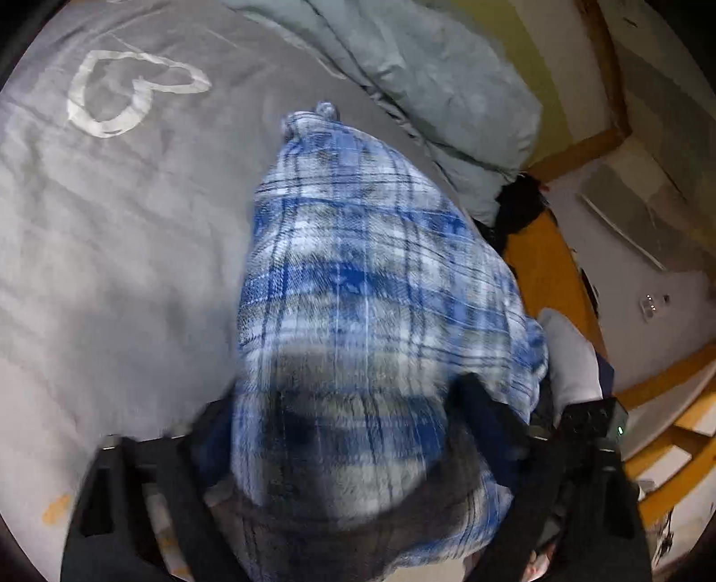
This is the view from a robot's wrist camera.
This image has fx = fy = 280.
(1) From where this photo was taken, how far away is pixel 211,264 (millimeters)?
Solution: 114
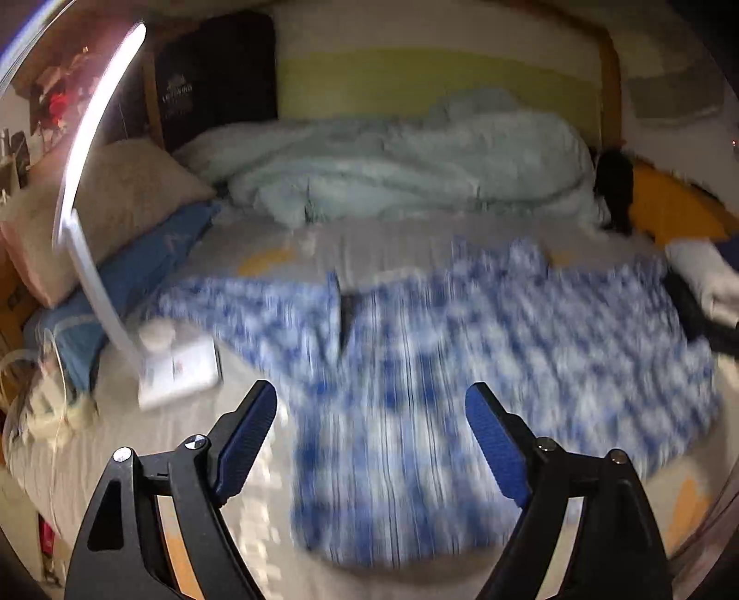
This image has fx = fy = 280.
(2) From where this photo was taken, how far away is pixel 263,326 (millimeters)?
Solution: 392
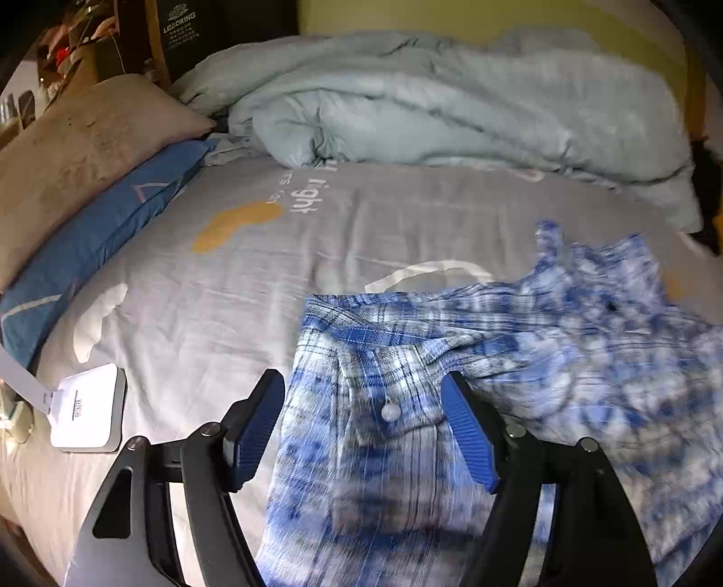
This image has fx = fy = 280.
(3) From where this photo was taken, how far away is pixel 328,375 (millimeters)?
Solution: 171
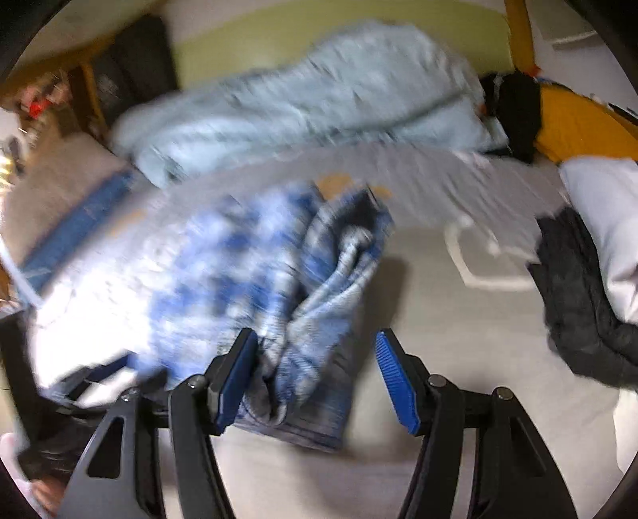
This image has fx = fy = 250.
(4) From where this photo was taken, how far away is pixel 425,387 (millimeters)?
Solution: 72
